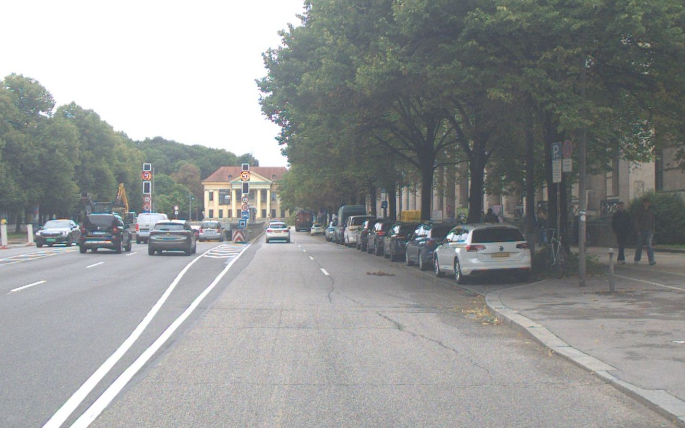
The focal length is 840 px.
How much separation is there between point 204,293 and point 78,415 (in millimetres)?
10709

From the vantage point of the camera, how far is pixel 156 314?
518 inches

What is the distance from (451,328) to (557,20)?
7.68 m

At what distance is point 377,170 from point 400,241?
19768 millimetres

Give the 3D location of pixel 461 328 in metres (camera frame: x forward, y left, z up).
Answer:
(12.24, -1.73, -1.57)

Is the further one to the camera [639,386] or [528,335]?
[528,335]

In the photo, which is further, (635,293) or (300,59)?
(300,59)

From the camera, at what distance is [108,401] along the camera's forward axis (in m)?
6.88

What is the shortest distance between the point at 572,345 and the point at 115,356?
17.7ft

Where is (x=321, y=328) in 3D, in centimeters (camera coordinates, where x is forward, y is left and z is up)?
(1193, 30, -155)

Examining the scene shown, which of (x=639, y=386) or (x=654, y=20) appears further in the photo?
(x=654, y=20)

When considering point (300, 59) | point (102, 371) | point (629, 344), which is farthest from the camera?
point (300, 59)

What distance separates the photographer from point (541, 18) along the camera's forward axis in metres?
16.8

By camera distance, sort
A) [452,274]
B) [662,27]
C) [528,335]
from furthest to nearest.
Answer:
[452,274]
[662,27]
[528,335]

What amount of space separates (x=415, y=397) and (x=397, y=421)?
77cm

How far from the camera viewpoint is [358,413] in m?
6.75

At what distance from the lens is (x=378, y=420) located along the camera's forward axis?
6.50 metres

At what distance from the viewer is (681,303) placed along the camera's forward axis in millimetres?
13996

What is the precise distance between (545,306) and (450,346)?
415cm

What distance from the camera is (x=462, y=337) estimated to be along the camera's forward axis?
1123 centimetres

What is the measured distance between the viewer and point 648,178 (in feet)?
123

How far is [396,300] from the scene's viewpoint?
16.3 metres

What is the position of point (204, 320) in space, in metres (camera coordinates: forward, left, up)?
(12.69, 2.09, -1.53)
